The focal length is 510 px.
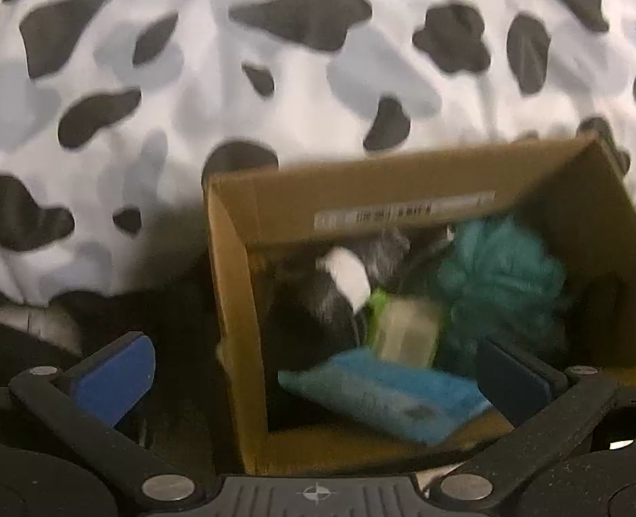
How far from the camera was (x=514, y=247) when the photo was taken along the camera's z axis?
34.1 cm

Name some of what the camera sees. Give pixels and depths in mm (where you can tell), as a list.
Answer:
- cardboard box (246, 285)
- pale green packet (404, 329): 358 mm
- flat blue pack (380, 391): 272 mm
- teal mesh puff (495, 279)

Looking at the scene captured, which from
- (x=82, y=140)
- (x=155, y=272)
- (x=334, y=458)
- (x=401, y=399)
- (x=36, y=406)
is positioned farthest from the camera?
(x=155, y=272)

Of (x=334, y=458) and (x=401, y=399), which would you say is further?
(x=401, y=399)

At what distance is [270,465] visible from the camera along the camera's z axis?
22.9 cm

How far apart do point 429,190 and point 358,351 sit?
0.403 ft

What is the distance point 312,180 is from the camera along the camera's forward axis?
11.51 inches

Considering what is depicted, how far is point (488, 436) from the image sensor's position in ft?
0.792

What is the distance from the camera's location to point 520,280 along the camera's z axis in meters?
0.326

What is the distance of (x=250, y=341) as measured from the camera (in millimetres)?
297

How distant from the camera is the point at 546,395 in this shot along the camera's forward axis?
95 mm

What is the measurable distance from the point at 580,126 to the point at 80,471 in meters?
0.417

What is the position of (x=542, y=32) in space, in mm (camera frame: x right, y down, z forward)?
(190, -187, 364)

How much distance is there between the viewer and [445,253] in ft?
1.197

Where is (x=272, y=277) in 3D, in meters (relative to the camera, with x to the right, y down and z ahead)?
(-0.032, 0.014, 0.357)

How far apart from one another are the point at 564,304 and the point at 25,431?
1.117 ft

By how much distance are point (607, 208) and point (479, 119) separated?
11.5 centimetres

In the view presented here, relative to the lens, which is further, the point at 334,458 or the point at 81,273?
the point at 81,273
